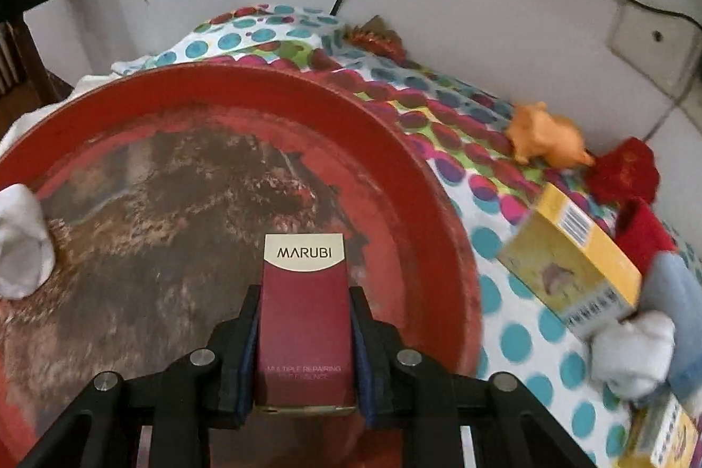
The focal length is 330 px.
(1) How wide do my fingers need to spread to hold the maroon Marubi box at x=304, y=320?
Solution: about 3 centimetres
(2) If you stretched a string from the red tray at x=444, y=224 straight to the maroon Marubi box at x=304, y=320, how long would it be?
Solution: about 9 centimetres
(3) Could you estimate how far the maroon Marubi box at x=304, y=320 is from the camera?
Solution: about 9 centimetres
